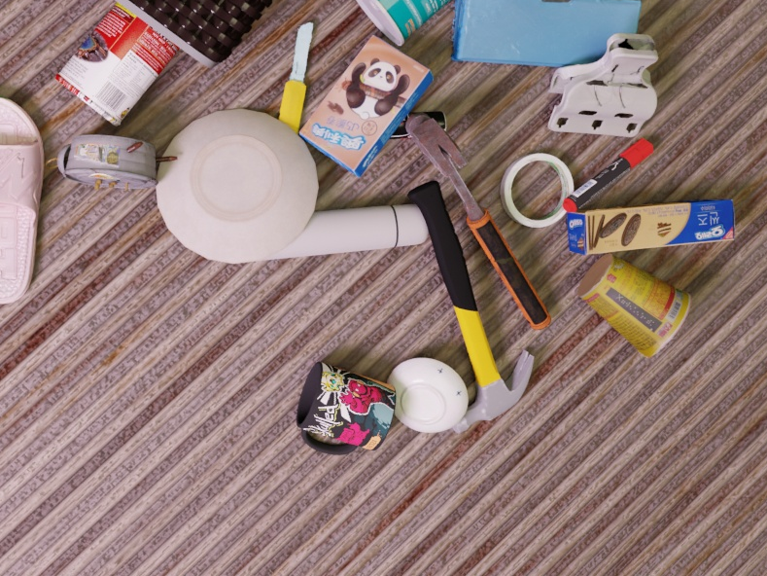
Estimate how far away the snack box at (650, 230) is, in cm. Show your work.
Edges: (567, 234), (734, 220)
Actual size across the line of sight ≈ 21.6 cm
Size in pixels = √((734 - 567)² + (234 - 220)²) = 168 px
Focal length ≈ 890 px
Depth = focal length · actual size / size in pixels = 890 · 21.6 / 168 = 114.4 cm
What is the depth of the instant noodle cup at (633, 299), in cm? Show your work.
Edges: (594, 262), (674, 335)
Actual size across the line of sight ≈ 13.8 cm
Size in pixels = √((674 - 594)² + (335 - 262)²) = 108 px
Depth = focal length · actual size / size in pixels = 890 · 13.8 / 108 = 113.7 cm
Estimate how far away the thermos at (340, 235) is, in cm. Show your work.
Edges: (275, 254), (427, 239)
Actual size across the line of sight ≈ 18.5 cm
Size in pixels = √((427 - 275)² + (254 - 239)²) = 153 px
Depth = focal length · actual size / size in pixels = 890 · 18.5 / 153 = 107.6 cm
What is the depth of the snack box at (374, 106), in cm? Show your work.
Edges: (407, 55), (328, 158)
Actual size across the line of sight ≈ 15.4 cm
Size in pixels = √((407 - 328)² + (158 - 55)²) = 130 px
Depth = focal length · actual size / size in pixels = 890 · 15.4 / 130 = 105.4 cm
